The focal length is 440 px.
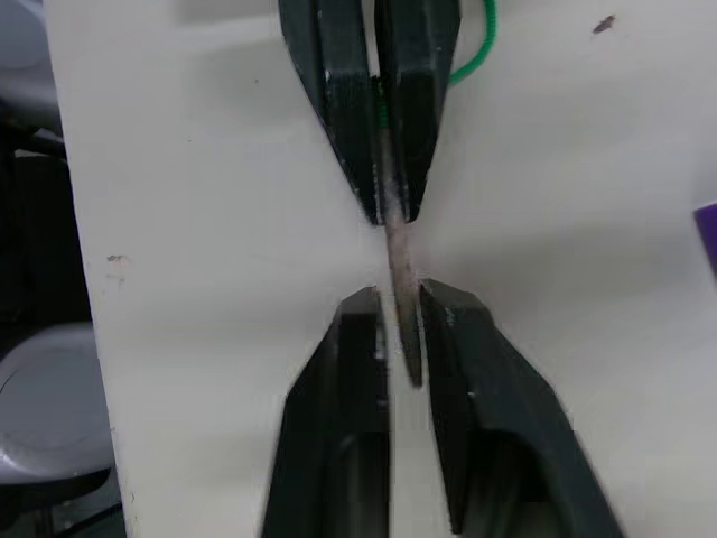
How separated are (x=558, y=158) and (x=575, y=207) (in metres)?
0.015

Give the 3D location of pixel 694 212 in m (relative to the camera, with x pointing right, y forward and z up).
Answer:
(0.092, 0.119, 0.015)

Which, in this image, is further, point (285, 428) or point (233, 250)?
point (233, 250)

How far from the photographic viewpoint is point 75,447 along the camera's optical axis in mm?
285

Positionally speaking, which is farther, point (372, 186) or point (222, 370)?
point (222, 370)

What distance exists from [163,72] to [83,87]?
0.026m

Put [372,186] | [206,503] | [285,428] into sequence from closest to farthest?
[285,428] < [372,186] < [206,503]

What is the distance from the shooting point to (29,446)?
260 millimetres

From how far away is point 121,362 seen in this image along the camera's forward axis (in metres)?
0.124

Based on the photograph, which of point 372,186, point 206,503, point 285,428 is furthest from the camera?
point 206,503

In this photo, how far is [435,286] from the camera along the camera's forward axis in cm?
9.4

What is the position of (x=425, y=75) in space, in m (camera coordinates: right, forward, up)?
(0.012, 0.079, 0.034)

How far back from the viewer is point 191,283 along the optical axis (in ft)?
0.411

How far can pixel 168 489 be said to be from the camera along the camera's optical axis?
4.67 inches

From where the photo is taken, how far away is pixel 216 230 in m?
0.126

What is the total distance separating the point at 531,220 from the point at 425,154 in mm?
48

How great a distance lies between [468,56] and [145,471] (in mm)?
147

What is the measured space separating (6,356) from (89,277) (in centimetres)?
20.0

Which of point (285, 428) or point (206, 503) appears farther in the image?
point (206, 503)

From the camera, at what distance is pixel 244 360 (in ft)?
0.396

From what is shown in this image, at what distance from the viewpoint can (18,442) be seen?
0.255 metres

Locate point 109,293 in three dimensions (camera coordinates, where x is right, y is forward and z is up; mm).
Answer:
(-73, 127, -8)

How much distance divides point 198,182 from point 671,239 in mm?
134
